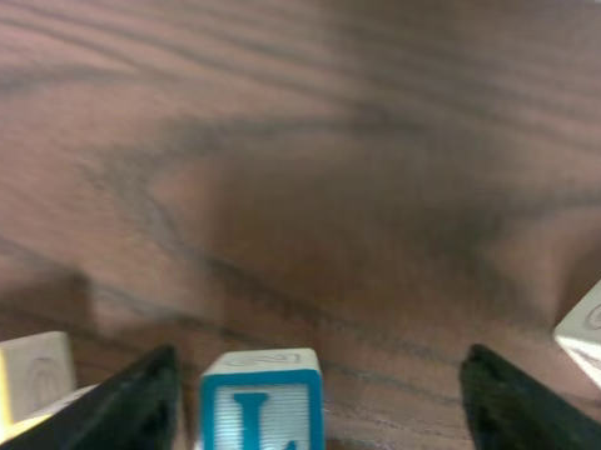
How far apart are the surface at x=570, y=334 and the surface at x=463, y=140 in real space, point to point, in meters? 0.07
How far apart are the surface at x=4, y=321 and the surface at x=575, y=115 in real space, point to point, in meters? 0.21
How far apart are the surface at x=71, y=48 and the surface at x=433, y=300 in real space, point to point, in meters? 0.15
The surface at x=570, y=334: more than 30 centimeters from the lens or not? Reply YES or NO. NO
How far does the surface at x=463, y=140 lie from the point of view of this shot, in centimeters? 14
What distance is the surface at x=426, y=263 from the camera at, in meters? 0.14
